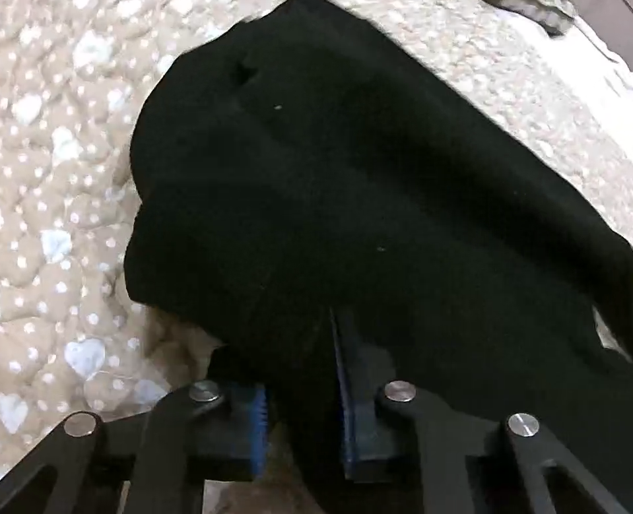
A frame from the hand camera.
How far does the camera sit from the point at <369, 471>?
2.8 inches
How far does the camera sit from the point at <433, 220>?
7.0 inches
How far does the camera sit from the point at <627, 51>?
52.9 inches
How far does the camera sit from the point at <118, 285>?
4.8 inches
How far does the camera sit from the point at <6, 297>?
3.9 inches
